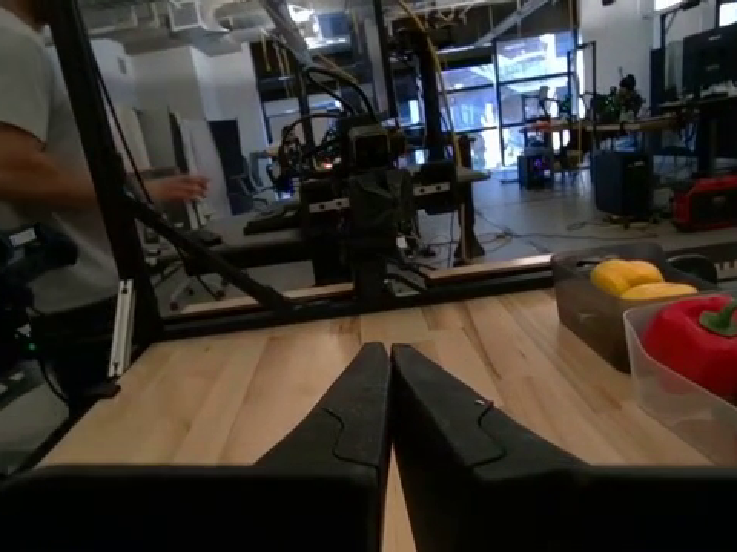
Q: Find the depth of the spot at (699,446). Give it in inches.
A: roughly 15.4 in
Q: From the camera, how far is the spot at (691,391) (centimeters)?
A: roughly 37.9 cm
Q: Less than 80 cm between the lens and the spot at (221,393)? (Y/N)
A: Y
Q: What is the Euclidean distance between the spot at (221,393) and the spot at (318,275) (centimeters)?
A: roughly 57.6 cm
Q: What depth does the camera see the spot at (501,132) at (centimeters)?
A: roughly 556.1 cm
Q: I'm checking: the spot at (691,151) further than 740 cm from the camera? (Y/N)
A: N
